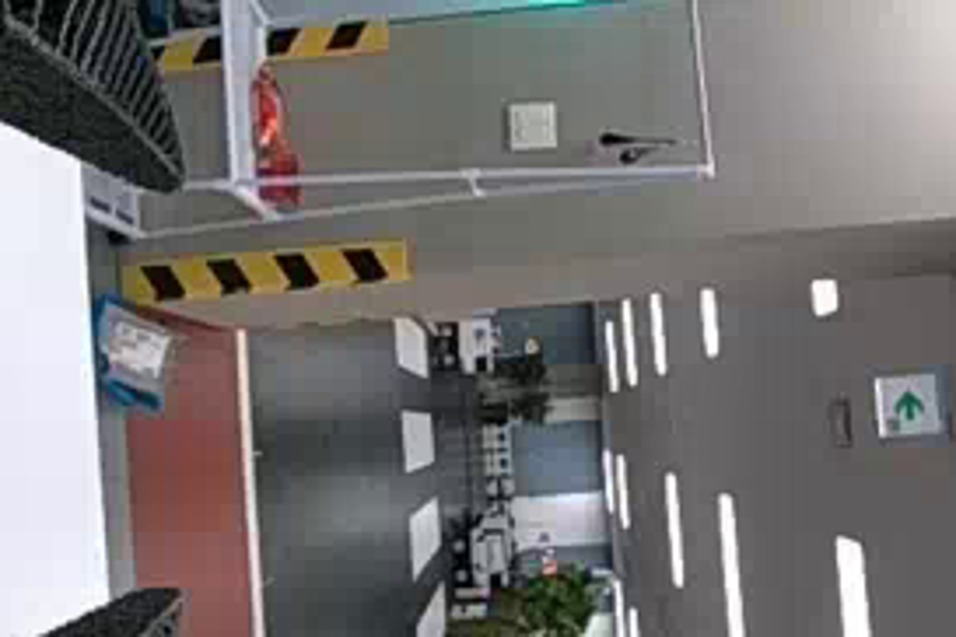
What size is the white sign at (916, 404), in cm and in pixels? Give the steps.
Physical size ≈ 24.5 cm
Edge pixels: (876, 408), (942, 403)
Size in the image = sqrt((942 - 876)^2 + (408 - 403)^2) = 66 px
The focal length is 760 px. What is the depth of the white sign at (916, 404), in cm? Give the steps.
Distance = focal length * physical size / size in the image = 760 * 24.5 / 66 = 282.1 cm
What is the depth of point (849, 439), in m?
3.81
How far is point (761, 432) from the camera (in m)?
5.29
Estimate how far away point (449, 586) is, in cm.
944.1
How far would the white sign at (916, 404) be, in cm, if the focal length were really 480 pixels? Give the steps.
Distance = focal length * physical size / size in the image = 480 * 24.5 / 66 = 178.2 cm
